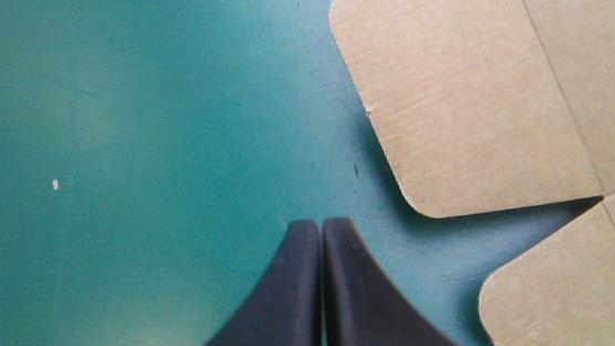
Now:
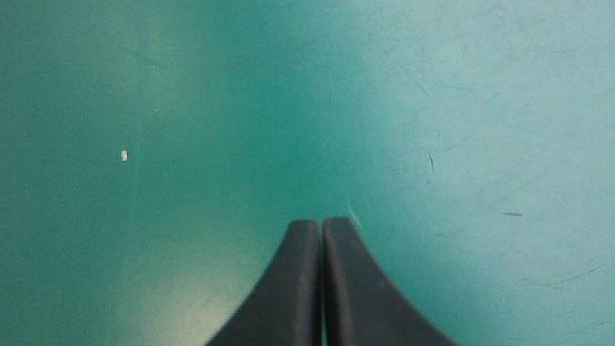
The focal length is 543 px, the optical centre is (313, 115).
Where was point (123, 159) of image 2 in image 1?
[55, 188]
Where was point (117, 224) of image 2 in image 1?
[48, 254]
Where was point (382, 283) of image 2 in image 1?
on the gripper
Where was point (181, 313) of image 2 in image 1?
[115, 339]
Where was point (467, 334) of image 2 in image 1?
hidden
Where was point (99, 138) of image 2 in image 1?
[29, 169]
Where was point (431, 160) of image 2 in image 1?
[356, 170]
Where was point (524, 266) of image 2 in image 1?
[445, 262]
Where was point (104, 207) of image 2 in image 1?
[34, 238]
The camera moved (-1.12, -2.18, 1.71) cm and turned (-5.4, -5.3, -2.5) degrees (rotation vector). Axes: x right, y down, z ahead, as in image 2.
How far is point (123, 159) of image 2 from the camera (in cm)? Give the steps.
Same point in image 1: (55, 188)
Lens distortion: small
With the camera's turn undone = (55, 188) rotated by (5.4, 5.3, 2.5) degrees = (114, 125)
Shift in y = 125 − 159 = -34 px
Pixels from centre = 125 − 115 = 10 px
Depth = (focal length × move down − pixels from centre × move ahead) ÷ shift = (543 × (-2.18) − 10 × 1.71) ÷ (-34) = (-1183.74 − 17.1) ÷ (-34) = -1200.84 ÷ (-34) = 35.3 cm
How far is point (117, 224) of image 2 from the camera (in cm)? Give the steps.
Same point in image 1: (48, 254)
Lens distortion: small
With the camera's turn undone = (48, 254) rotated by (5.4, 5.3, 2.5) degrees = (107, 186)
Shift in y = 186 − 224 = -38 px
Pixels from centre = 186 − 115 = 71 px
Depth = (focal length × move down − pixels from centre × move ahead) ÷ shift = (543 × (-2.18) − 71 × 1.71) ÷ (-38) = (-1183.74 − 121.41) ÷ (-38) = -1305.15 ÷ (-38) = 34.3 cm
